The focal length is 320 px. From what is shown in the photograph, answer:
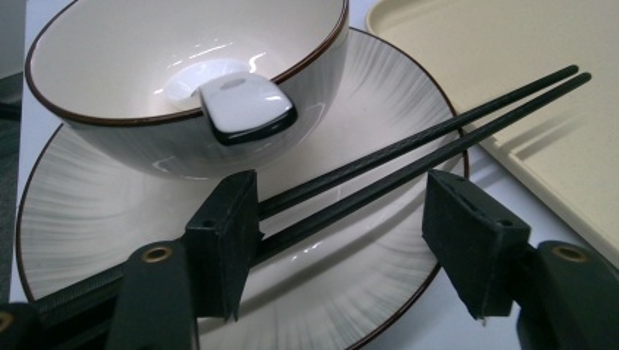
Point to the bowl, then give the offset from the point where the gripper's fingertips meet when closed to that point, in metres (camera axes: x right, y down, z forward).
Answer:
(183,73), offset (-0.072, -0.058, 0.043)

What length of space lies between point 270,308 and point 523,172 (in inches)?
4.75

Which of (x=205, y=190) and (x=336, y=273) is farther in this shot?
(x=205, y=190)

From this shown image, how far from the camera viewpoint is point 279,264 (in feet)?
0.425

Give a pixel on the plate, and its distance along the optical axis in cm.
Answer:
(88,212), 14.2 cm

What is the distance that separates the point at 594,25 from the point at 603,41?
0.017 m

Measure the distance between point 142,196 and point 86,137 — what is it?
0.063 meters

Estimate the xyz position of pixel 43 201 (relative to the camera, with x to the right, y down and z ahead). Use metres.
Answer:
(-0.112, 0.011, 0.132)

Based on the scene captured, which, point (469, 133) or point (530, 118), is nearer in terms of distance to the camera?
point (469, 133)

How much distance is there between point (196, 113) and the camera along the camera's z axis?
3.26 inches

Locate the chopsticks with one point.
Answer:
(409, 149)

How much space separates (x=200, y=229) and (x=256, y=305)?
64 millimetres

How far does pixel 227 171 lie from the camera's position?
0.104 meters

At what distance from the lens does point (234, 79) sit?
0.251ft

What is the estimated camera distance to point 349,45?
175 millimetres

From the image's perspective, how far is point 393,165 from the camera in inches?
5.79

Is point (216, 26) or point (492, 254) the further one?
point (216, 26)

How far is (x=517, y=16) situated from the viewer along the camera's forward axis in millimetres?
212

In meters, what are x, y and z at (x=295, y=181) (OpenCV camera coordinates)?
(-0.007, 0.003, 0.150)

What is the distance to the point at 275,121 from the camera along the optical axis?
0.202 feet
